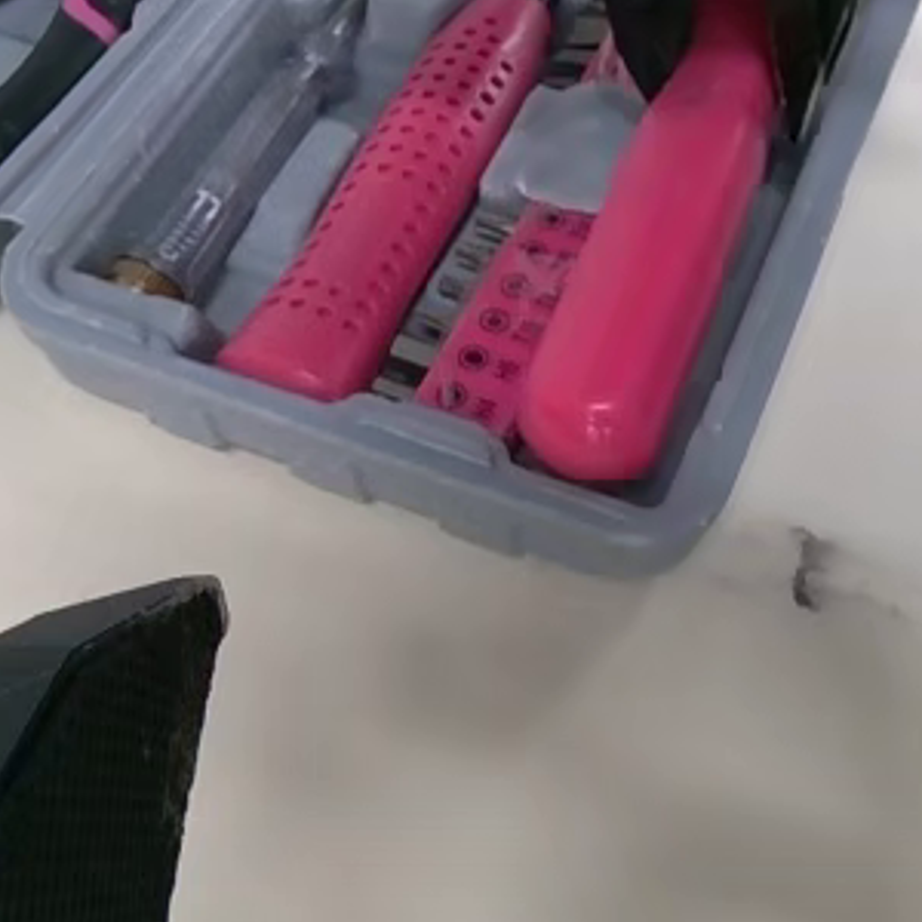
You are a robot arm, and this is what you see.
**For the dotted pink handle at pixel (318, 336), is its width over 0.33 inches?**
Yes.

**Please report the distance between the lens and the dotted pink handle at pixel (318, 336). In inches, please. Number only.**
7.6

